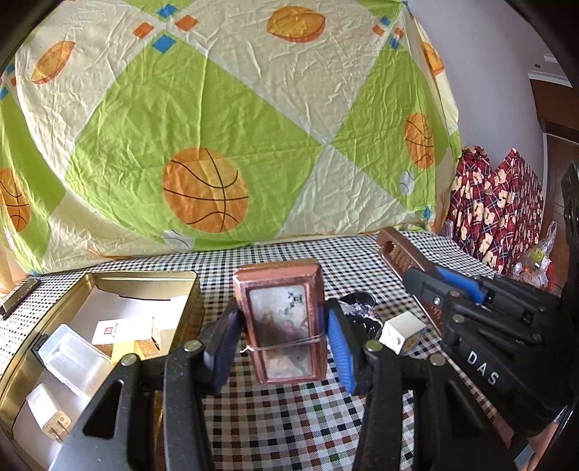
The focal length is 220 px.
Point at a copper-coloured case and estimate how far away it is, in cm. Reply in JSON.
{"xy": [282, 319], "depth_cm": 10.4}
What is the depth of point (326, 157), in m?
0.414
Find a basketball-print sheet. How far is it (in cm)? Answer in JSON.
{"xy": [216, 126], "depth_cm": 33.0}
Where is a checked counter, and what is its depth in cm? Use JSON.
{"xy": [297, 416], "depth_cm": 13.9}
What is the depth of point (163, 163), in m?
0.322
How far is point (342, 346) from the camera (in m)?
0.080
